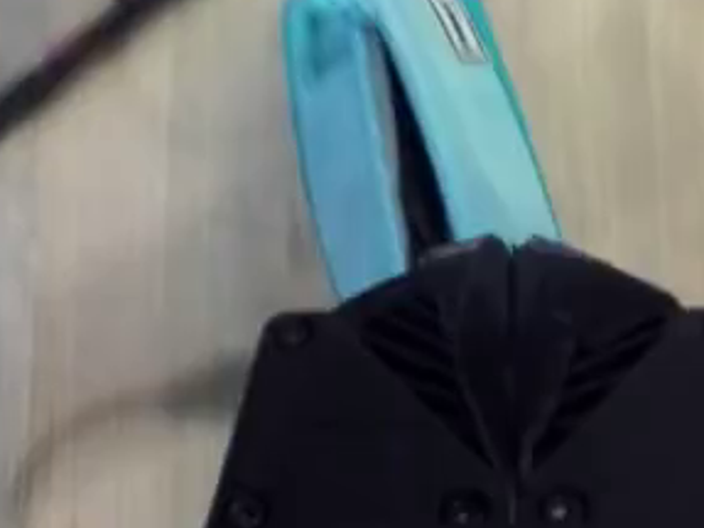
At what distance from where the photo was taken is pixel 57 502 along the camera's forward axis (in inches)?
13.98

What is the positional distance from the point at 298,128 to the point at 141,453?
0.438 feet

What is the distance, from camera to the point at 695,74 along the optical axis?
369 mm

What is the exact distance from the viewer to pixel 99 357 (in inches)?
14.07

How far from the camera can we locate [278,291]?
0.36m

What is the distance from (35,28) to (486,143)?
184 millimetres

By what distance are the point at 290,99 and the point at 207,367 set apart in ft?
0.35

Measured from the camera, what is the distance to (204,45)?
1.195 feet

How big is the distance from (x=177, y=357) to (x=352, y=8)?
0.16 metres

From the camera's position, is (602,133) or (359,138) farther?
(602,133)

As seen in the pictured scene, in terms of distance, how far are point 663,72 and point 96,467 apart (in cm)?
27.5

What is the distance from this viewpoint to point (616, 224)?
0.36m

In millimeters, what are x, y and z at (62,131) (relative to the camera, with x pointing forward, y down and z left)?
(361, -51, 108)

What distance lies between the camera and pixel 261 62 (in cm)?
36.4

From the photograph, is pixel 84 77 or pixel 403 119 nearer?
pixel 403 119

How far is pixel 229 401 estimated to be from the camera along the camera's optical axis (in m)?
0.36

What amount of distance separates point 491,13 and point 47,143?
0.18m

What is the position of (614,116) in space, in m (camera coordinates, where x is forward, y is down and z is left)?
(0.367, -0.063, -0.111)

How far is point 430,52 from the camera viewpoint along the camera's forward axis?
0.29 m

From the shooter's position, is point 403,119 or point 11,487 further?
point 11,487

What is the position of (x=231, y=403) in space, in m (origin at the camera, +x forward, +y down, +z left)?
(0.358, 0.052, 0.044)
